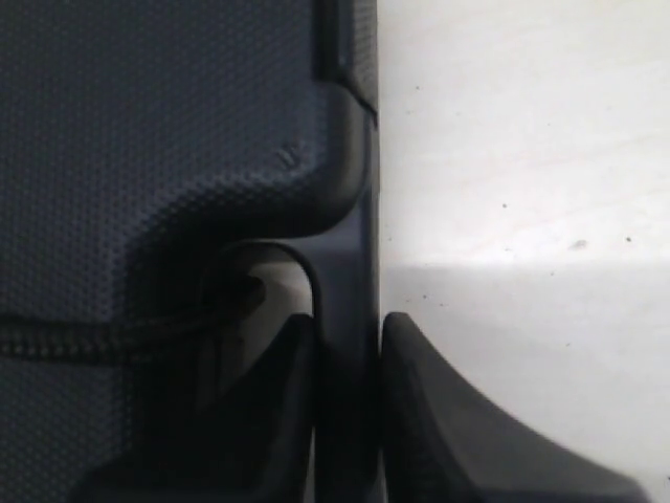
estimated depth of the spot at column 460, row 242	15.0 centimeters
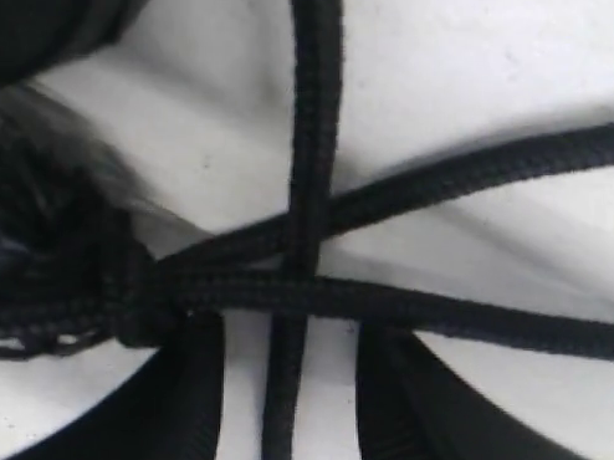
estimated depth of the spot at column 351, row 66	10.3 centimeters
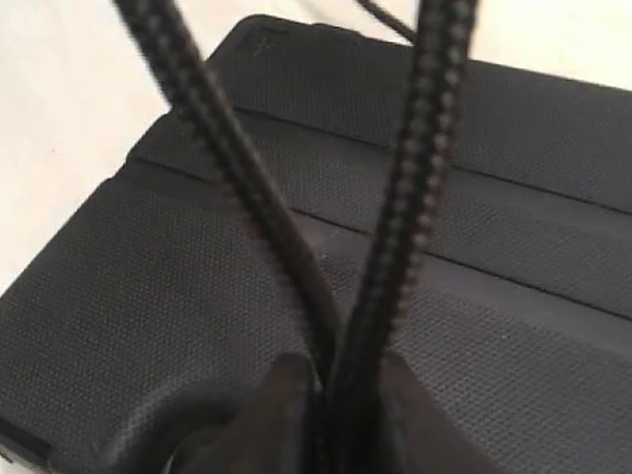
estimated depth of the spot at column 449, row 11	7.5 centimeters
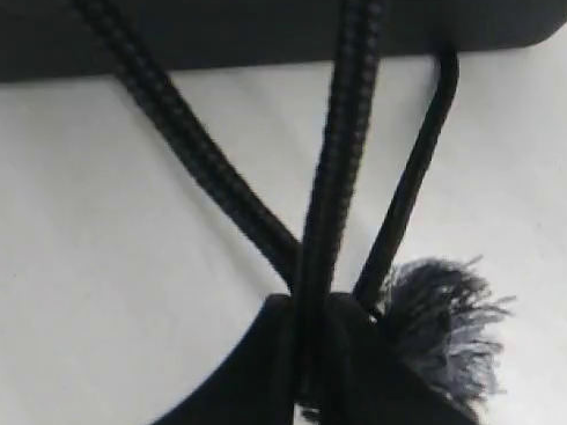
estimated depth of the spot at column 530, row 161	22.4 centimeters
